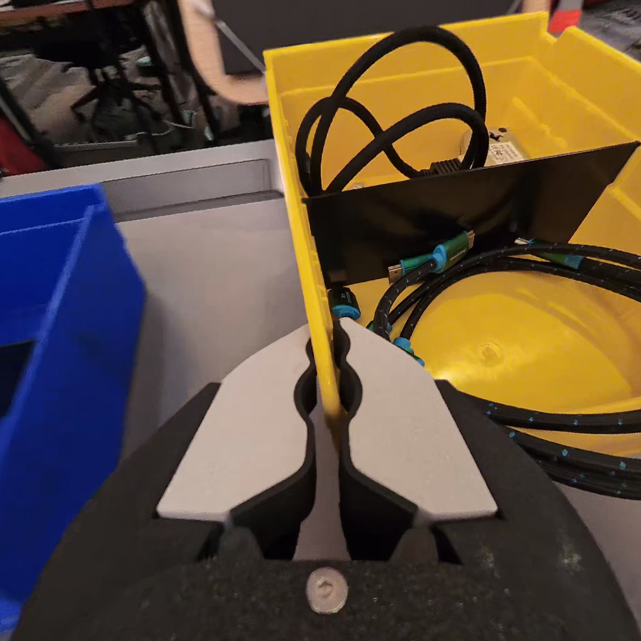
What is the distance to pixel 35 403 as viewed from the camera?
6.81 inches

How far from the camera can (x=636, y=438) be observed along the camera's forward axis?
0.13m

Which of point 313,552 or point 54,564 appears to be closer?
point 54,564

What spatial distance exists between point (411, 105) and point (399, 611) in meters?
0.34

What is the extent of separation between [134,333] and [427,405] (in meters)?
0.30

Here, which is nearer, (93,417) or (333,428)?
(333,428)

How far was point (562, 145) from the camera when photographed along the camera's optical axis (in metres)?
0.26

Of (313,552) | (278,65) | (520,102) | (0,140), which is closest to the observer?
(313,552)

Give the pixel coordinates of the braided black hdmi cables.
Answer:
(588, 423)

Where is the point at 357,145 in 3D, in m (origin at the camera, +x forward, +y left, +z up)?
(0.310, -0.033, 0.145)

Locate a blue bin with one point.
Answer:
[10,340]

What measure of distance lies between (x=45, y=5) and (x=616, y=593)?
2.49 m

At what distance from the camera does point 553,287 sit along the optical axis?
0.23 m

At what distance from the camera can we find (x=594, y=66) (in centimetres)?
22.8

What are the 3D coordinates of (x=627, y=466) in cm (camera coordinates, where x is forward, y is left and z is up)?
(9.8, -9.4, -4.5)

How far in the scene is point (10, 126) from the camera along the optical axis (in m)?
2.12

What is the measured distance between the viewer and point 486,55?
0.28 metres

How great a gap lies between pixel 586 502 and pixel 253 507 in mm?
234

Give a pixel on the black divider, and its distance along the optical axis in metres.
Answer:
(455,206), 0.215 metres

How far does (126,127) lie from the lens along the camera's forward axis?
2.46 meters
